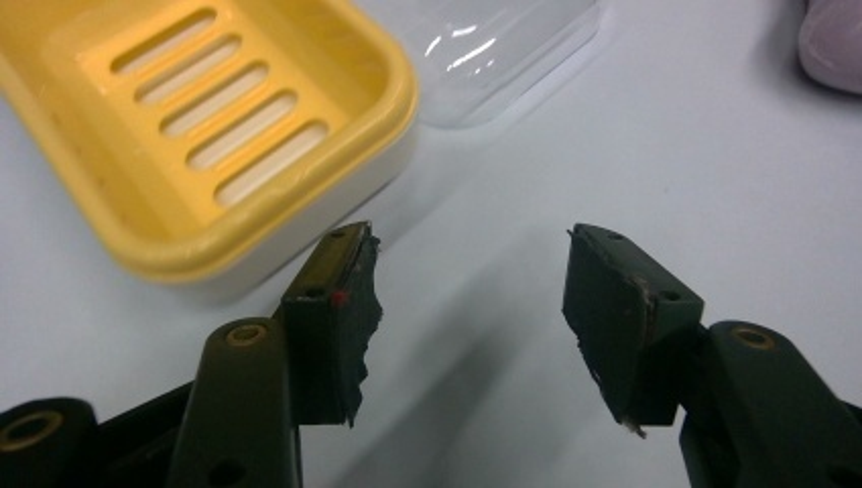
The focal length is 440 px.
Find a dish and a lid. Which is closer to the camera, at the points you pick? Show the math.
Dish: pixel (204, 131), depth ≈ 14.7 cm
Lid: pixel (499, 39), depth ≈ 17.1 cm
Comparison: 14.7 < 17.1
Closer to the camera: dish
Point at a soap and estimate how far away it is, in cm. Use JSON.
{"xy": [834, 39], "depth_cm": 14.4}
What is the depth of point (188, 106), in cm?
15.1
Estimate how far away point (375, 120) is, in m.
0.12
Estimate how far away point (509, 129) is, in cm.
15.6
